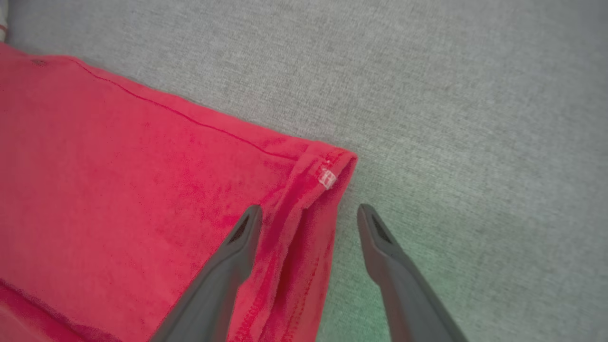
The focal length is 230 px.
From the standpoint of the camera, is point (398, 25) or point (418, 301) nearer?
point (418, 301)

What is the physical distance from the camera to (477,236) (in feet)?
0.38

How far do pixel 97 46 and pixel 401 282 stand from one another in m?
0.21

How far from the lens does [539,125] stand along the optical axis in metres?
0.12

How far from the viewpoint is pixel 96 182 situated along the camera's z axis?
0.13m

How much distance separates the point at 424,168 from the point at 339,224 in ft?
0.17

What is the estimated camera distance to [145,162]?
13.0cm

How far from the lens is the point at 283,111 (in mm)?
129

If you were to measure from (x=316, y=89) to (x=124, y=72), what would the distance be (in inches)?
4.59

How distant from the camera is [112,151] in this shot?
0.433ft

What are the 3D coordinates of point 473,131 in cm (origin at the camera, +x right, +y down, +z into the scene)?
(8.9, -2.0, 12.3)

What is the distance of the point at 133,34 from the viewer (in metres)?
0.14

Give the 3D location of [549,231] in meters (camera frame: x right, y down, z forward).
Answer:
(0.124, 0.031, 0.114)

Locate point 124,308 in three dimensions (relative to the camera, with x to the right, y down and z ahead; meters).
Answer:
(-0.095, 0.073, 0.121)

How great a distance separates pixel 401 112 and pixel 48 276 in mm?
219

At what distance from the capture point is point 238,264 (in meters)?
0.08

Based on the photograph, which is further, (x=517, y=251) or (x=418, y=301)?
(x=517, y=251)

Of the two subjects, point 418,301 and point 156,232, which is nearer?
point 418,301

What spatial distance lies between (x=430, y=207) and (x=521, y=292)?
0.196 feet

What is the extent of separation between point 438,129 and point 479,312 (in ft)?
0.30

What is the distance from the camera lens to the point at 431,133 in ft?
0.41
